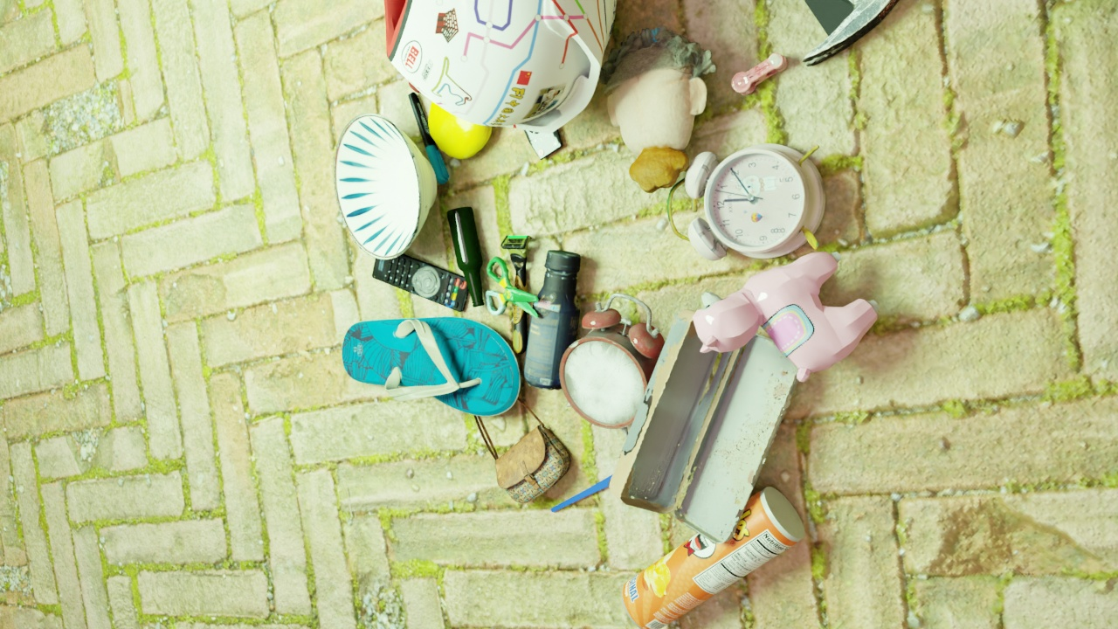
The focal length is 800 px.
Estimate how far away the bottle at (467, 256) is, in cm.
99.2
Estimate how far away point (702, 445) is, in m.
0.778
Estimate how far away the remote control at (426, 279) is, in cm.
103.8
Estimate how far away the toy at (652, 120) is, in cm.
83.4
